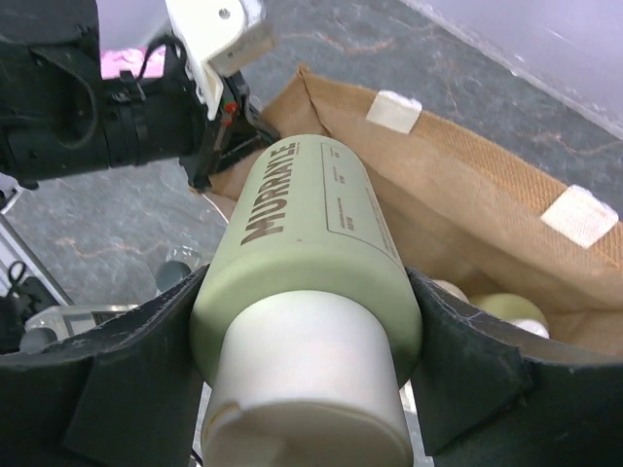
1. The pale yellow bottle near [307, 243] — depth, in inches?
About 4.0 in from the camera.
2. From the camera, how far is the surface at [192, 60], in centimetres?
Maybe 21.4 cm.
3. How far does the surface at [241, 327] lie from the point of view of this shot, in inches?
I'd say 3.7 in.
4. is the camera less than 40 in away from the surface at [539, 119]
yep
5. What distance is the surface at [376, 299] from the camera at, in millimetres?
About 102 mm.
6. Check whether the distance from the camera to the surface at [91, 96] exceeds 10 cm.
yep
